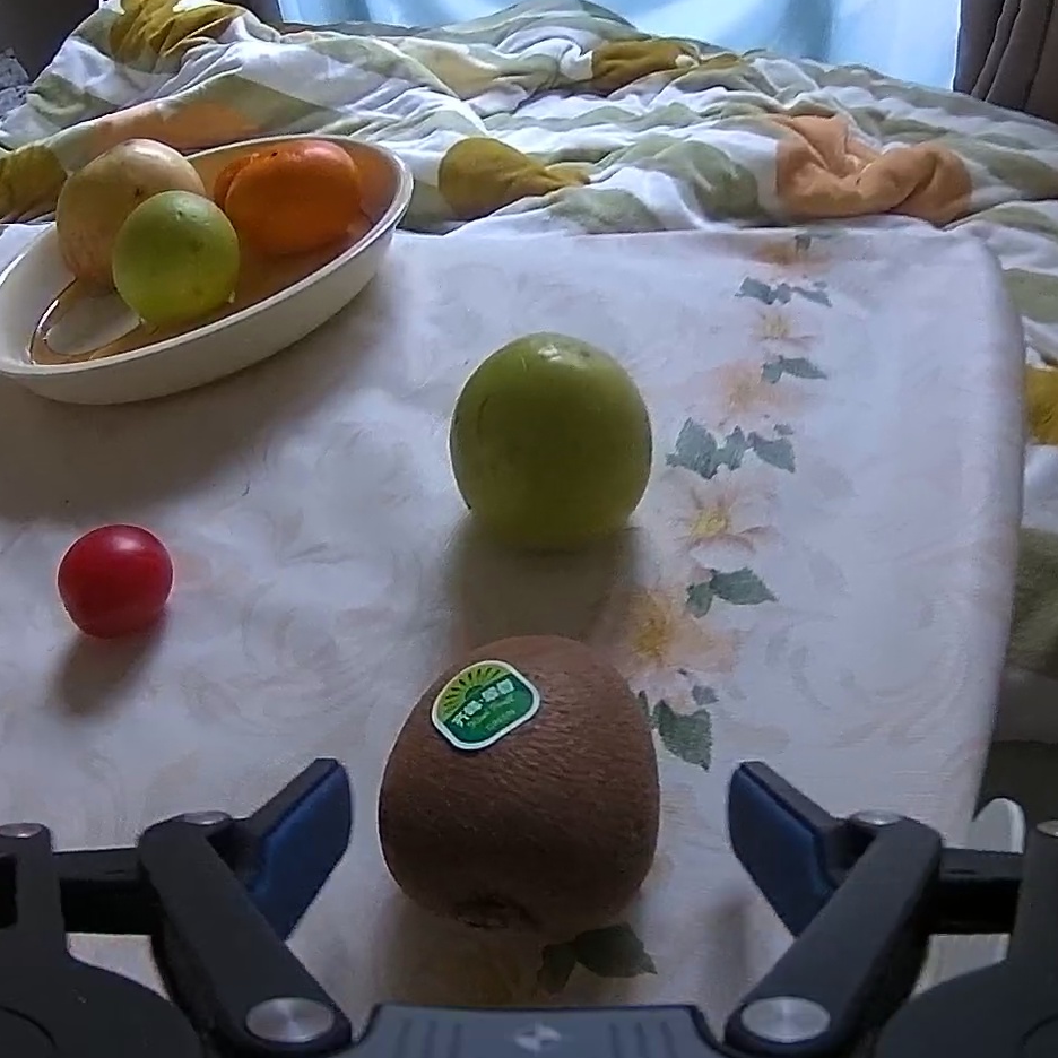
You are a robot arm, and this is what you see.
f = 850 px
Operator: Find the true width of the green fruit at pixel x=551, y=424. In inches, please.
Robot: Approximately 2.0 inches.
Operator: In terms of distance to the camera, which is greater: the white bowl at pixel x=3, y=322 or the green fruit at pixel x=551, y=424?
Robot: The white bowl.
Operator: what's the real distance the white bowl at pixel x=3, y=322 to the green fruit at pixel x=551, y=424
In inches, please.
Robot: Approximately 10.4 inches.
